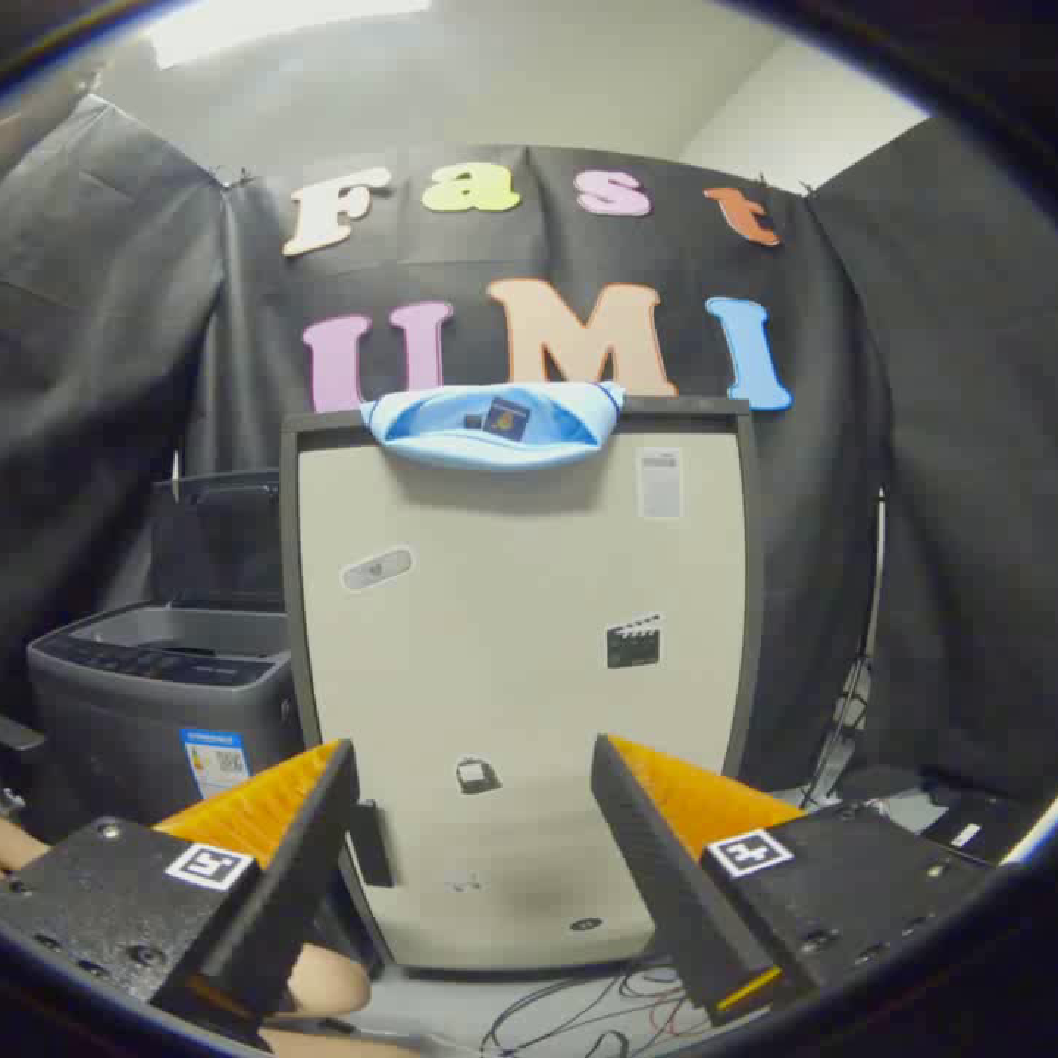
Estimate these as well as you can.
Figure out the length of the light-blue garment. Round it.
16 cm
